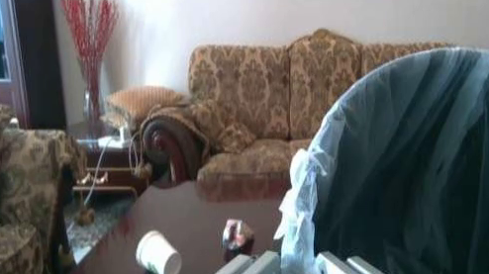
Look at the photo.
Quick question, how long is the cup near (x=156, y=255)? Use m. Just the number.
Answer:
0.116
